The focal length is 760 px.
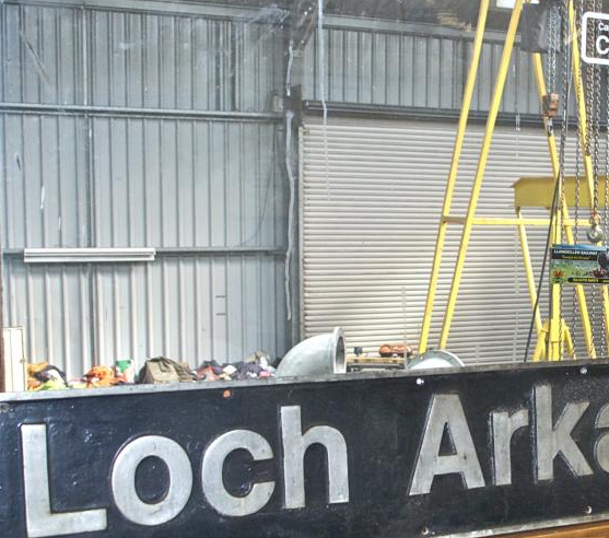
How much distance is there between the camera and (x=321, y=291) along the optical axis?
182 cm

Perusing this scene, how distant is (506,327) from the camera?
1722 millimetres

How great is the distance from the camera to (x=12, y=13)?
1.25m

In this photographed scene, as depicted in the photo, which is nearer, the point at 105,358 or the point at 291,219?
the point at 105,358

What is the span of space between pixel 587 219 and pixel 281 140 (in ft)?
2.42

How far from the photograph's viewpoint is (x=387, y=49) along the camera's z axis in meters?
1.78

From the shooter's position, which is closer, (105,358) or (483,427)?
(483,427)

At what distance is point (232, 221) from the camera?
6.46 ft

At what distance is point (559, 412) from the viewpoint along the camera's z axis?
137 cm

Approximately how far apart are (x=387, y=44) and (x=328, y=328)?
690mm

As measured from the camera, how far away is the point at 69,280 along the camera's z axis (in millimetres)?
1650

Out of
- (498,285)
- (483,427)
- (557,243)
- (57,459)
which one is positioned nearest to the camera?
(57,459)

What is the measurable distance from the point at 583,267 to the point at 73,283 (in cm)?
109

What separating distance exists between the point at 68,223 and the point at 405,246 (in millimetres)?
849

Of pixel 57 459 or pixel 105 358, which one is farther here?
pixel 105 358

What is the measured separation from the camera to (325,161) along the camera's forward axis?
197 centimetres

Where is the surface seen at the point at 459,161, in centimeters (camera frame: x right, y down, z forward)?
(39, -27, 188)

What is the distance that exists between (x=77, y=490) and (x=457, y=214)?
1196 mm

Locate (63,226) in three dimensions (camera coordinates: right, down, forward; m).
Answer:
(-0.49, -0.09, 1.55)

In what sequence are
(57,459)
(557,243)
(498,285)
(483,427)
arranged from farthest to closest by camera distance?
(498,285), (557,243), (483,427), (57,459)

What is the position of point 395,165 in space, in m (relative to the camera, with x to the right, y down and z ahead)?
(0.24, -0.28, 2.02)

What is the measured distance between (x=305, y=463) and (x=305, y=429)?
5 centimetres

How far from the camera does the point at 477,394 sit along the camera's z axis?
1.32 meters
